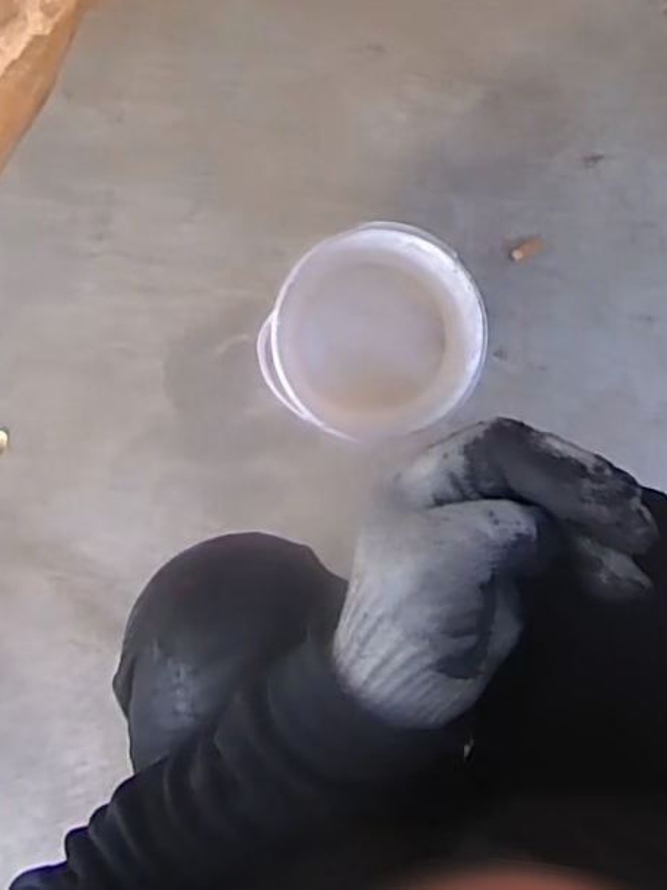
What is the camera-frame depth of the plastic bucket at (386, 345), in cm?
69.0
